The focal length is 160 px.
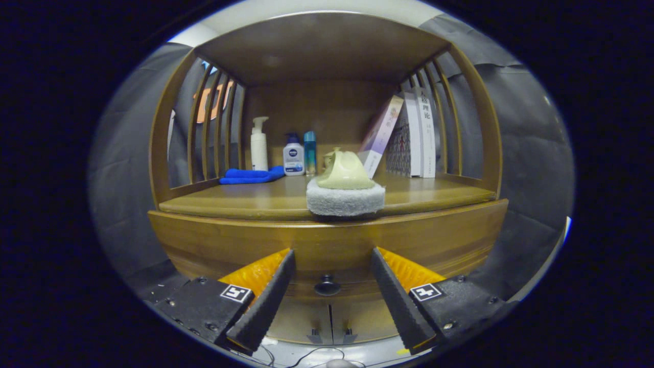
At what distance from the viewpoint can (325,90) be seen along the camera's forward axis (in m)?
0.438

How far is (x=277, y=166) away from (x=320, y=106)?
0.835ft

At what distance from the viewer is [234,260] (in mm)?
137

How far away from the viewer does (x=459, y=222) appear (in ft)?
0.450

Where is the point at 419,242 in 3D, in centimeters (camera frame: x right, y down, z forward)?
(8.7, 6.3, 13.9)

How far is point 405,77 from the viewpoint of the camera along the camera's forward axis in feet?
1.221

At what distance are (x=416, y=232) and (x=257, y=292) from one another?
144 mm

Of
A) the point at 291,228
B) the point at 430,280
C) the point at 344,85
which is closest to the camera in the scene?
the point at 430,280

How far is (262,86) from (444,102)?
1.791 feet

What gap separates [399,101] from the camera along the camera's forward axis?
0.316 meters

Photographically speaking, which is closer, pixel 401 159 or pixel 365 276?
pixel 365 276

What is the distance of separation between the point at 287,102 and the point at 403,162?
400 millimetres

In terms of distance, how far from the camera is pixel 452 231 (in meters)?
0.139

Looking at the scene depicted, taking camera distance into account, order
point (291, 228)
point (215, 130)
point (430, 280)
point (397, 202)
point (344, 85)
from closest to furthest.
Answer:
point (430, 280), point (291, 228), point (397, 202), point (215, 130), point (344, 85)

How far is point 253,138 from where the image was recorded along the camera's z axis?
0.390 m

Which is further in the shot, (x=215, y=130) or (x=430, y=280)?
(x=215, y=130)

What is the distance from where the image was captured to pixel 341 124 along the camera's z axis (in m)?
0.468

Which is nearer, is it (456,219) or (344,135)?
(456,219)

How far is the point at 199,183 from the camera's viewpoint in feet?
0.835

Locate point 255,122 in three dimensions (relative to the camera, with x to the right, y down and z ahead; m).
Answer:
(-0.212, -0.205, 0.388)

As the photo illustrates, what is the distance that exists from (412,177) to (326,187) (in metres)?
0.285

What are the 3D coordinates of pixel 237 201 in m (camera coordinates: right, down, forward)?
(-0.118, 0.020, 0.182)

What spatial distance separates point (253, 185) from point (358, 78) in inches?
19.31
